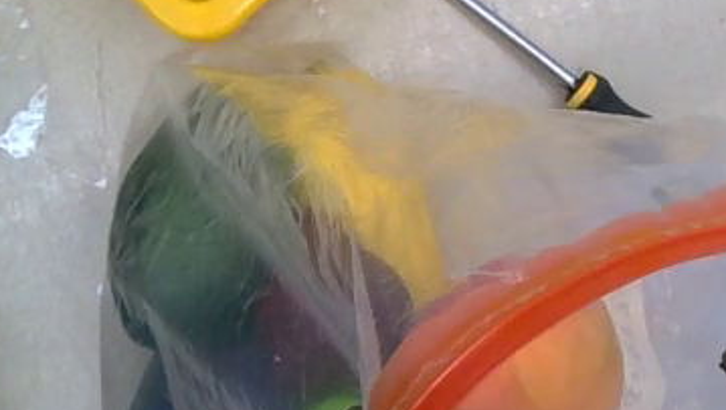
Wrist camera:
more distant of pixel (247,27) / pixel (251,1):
pixel (247,27)
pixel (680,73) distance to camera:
37.4cm
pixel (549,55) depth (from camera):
36.7cm
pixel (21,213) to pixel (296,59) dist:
12.2cm
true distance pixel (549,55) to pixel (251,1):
13.7cm
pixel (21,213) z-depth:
34.9cm
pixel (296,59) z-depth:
34.6cm
